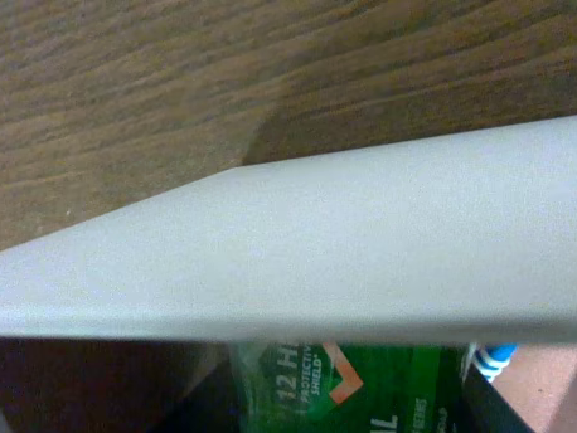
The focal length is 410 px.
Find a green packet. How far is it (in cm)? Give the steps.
Pixel: (345, 398)
Opposite edges: (239, 397), (457, 397)
Apparent size = 457 - 239 = 218 px
Physical size ≈ 4.0 cm
Distance from the camera = focal length * physical size / apparent size = 410 * 4.0 / 218 = 7.5 cm
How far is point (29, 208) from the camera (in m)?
0.166
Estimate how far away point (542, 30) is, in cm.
9.1
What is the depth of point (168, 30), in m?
0.121
